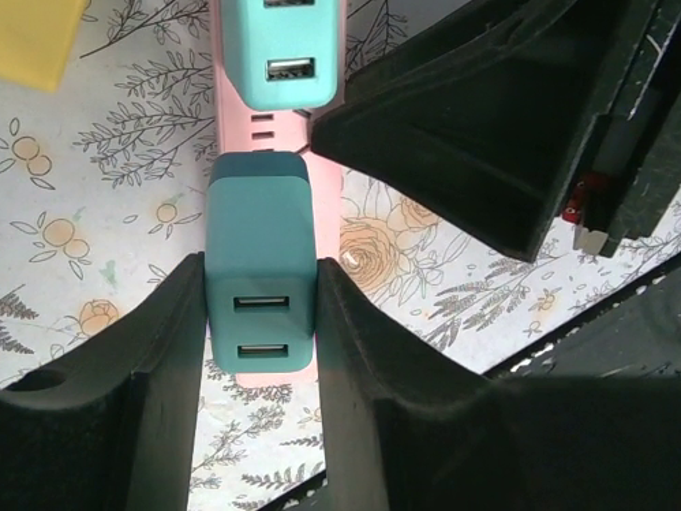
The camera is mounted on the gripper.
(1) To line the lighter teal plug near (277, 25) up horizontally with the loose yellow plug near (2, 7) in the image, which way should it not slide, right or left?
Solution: Right.
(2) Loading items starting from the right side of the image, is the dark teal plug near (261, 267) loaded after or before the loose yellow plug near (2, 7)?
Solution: Before.
